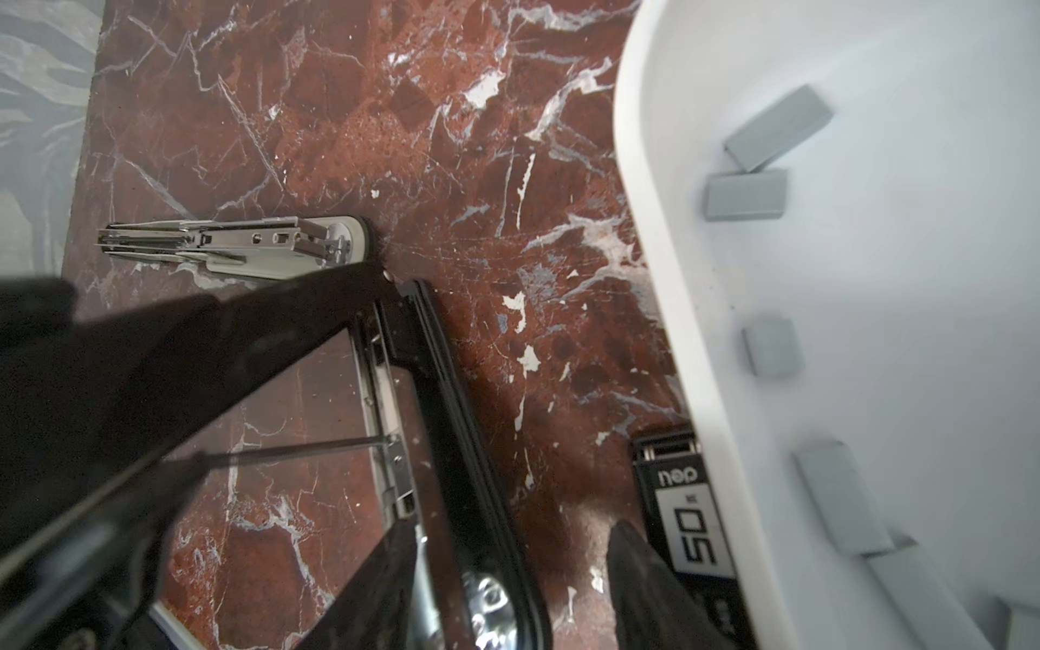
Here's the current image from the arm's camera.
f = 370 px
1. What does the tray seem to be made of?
The tray seems to be made of plastic.
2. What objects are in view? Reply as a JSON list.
["staplers", "white tray", "grey staple strips", "red marbled surface"]
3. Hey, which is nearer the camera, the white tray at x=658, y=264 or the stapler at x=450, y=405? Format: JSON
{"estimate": "white tray"}
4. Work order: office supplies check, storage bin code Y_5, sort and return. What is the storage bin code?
The storage bin code is Y_5.
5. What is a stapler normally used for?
Fastening sheets of paper together
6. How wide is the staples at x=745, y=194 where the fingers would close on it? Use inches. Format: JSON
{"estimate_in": 0.6}
